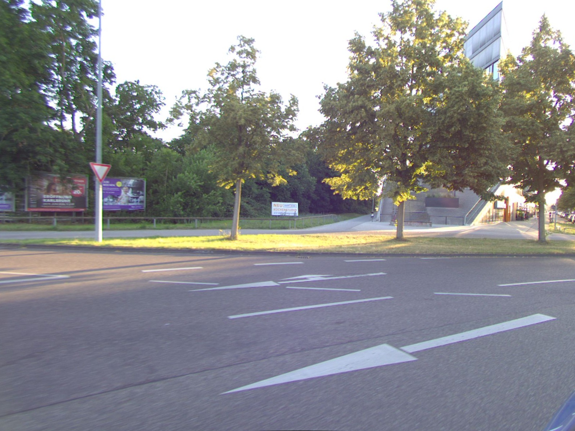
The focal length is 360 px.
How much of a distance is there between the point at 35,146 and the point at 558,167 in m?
30.4

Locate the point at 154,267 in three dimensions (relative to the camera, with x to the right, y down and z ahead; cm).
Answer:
(-330, 125, 904)

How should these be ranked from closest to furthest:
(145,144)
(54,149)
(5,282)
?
1. (5,282)
2. (54,149)
3. (145,144)

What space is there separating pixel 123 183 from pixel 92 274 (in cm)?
2310

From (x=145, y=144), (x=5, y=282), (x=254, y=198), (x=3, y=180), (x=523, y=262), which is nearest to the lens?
(x=5, y=282)

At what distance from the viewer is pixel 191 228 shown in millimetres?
22421

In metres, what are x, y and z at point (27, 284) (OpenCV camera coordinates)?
(-4.83, 1.24, 6.84)

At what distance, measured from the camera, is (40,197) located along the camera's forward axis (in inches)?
986

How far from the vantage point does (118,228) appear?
20.7 metres

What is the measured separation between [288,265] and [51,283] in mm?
5293

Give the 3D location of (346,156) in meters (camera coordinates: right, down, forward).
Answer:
(3.04, -2.93, 18.26)

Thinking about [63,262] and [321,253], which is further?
[321,253]

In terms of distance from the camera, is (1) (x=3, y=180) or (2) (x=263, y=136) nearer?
(2) (x=263, y=136)

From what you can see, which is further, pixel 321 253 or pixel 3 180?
pixel 3 180

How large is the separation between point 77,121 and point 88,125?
1285mm

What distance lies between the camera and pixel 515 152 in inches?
677

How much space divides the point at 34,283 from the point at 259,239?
10396 millimetres

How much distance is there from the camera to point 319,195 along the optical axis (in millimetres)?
66179

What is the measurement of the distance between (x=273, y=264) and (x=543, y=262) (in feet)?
28.4

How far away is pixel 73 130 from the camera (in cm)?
2602

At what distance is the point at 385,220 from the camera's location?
4156 cm

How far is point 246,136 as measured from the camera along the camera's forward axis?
15868 millimetres

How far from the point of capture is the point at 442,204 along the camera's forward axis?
44377 mm
